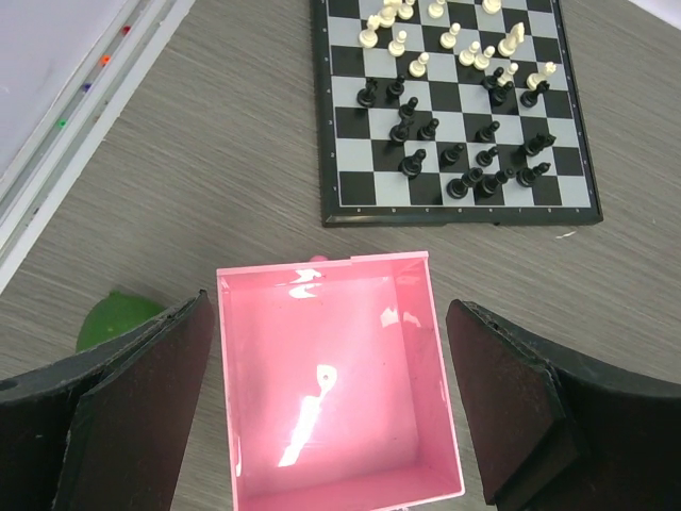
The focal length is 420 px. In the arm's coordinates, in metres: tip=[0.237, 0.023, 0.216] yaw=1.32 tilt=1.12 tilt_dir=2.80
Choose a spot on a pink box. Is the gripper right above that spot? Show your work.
Pink box: pixel (342, 425)
Where the gripper would land: (289, 337)
Offset right in the image ≈ 0.045 m
Offset up in the image ≈ -0.071 m
Image right, in the arm's axes = (cos(yaw), sin(yaw)) = (cos(1.32), sin(1.32)) = (0.248, 0.969)
Image up, in the arm's axes = (-sin(yaw), cos(yaw)) = (-0.969, 0.248)
Move = offset right * image right + offset up * image up = 0.045 * (0.248, 0.969) + (-0.071) * (-0.969, 0.248) = (0.080, 0.026) m
Target = tip + move = (0.237, 0.023) + (0.080, 0.026) = (0.317, 0.049) m
Distance to move = sqrt(0.080^2 + 0.026^2) = 0.084 m
Lined up (within 0.02 m)? 0.084 >= 0.02, so no
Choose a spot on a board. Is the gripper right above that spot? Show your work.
Board: pixel (365, 192)
Where the gripper would land: (289, 337)
Offset right in the image ≈ 0.062 m
Offset up in the image ≈ 0.123 m
Image right, in the arm's axes = (cos(yaw), sin(yaw)) = (cos(1.32), sin(1.32)) = (0.248, 0.969)
Image up, in the arm's axes = (-sin(yaw), cos(yaw)) = (-0.969, 0.248)
Move = offset right * image right + offset up * image up = 0.062 * (0.248, 0.969) + 0.123 * (-0.969, 0.248) = (-0.104, 0.091) m
Target = tip + move = (0.237, 0.023) + (-0.104, 0.091) = (0.133, 0.114) m
Distance to move = sqrt((-0.104)^2 + 0.091^2) = 0.138 m
Lined up (within 0.02 m)? 0.138 >= 0.02, so no
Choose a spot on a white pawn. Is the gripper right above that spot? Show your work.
White pawn: pixel (417, 68)
Where the gripper would land: (289, 337)
Offset right in the image ≈ 0.113 m
Offset up in the image ≈ 0.248 m
Image right, in the arm's axes = (cos(yaw), sin(yaw)) = (cos(1.32), sin(1.32)) = (0.248, 0.969)
Image up, in the arm's axes = (-sin(yaw), cos(yaw)) = (-0.969, 0.248)
Move = offset right * image right + offset up * image up = 0.113 * (0.248, 0.969) + 0.248 * (-0.969, 0.248) = (-0.212, 0.171) m
Target = tip + move = (0.237, 0.023) + (-0.212, 0.171) = (0.025, 0.194) m
Distance to move = sqrt((-0.212)^2 + 0.171^2) = 0.272 m
Lined up (within 0.02 m)? 0.272 >= 0.02, so no
